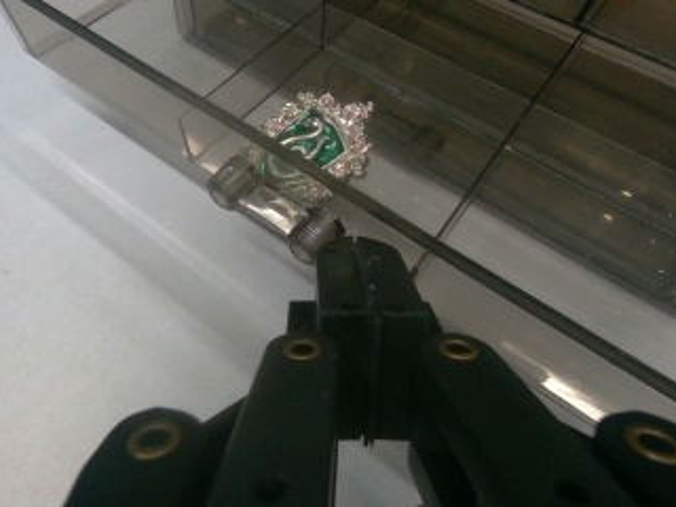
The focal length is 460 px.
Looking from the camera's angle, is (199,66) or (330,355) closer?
(330,355)

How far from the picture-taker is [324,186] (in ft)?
0.328

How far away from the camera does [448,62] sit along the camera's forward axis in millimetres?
217

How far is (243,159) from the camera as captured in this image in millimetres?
100

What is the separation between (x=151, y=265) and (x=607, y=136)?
0.624 feet

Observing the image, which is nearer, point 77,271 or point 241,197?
point 241,197

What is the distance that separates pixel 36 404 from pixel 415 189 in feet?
0.468

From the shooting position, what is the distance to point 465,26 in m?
0.233

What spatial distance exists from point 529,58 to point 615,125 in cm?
5.2

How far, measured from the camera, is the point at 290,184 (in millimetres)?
102

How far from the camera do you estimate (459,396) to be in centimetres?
6.2

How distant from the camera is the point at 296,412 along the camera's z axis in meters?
0.059

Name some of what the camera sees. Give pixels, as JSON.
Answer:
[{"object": "green crest", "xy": [315, 132]}, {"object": "clear handle", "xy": [275, 208]}]

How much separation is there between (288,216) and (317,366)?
0.047 m

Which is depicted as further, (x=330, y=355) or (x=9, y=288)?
(x=9, y=288)

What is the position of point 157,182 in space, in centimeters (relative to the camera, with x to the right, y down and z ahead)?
(-6.7, -2.6, 16.5)

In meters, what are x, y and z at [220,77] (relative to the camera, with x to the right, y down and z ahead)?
(-0.052, -0.078, 0.200)

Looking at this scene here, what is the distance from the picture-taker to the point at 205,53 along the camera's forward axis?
0.207 meters
